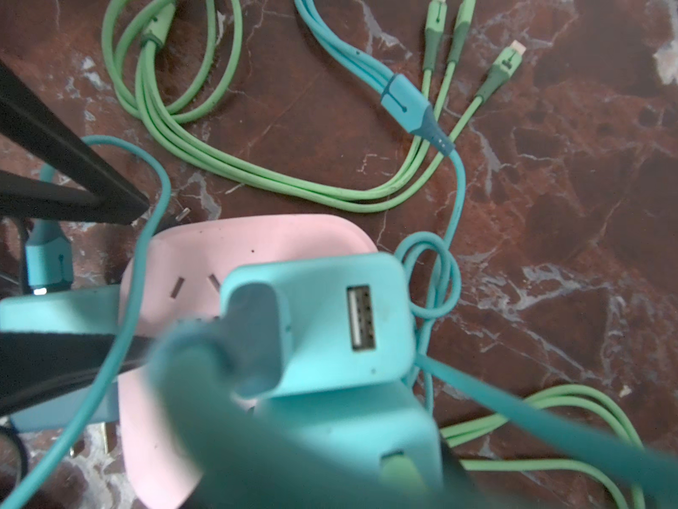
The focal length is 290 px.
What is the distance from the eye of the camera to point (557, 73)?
15.6 cm

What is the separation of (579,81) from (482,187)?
0.079 m

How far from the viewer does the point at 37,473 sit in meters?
0.063

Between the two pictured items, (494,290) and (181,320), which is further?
(494,290)

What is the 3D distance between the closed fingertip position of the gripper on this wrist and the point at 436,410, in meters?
0.066

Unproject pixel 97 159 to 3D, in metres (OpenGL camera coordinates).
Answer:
(-0.077, 0.028, -0.090)

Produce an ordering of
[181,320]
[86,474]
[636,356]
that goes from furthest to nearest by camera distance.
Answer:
[636,356] > [86,474] > [181,320]

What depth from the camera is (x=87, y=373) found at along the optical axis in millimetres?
67

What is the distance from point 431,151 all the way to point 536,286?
8.1 cm

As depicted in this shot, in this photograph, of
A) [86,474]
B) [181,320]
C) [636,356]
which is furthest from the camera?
[636,356]

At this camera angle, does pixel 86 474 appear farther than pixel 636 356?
No

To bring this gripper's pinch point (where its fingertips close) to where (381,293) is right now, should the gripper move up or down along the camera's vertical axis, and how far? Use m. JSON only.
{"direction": "up", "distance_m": 0.043}

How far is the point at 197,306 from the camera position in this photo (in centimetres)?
10.1

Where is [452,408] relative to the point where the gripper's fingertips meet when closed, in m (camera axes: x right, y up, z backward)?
(0.057, -0.017, -0.041)

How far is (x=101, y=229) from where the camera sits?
130 mm

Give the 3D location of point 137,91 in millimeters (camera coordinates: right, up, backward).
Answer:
(-92, 70, -129)

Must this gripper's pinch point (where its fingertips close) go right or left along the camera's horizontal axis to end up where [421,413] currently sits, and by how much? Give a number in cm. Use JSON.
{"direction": "right", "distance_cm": 2.0}

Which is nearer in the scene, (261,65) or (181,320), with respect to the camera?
(181,320)

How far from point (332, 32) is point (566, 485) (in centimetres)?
23.1

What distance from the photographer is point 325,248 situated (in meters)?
0.107

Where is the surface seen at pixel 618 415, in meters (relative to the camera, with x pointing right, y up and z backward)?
(0.130, -0.070, -0.136)

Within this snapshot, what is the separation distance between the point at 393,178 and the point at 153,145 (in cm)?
11.7

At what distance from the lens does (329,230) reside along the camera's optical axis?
10.8cm

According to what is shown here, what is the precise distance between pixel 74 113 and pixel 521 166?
0.730 feet

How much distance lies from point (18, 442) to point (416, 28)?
238 mm

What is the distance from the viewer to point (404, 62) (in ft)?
0.493

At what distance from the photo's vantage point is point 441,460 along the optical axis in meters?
0.064
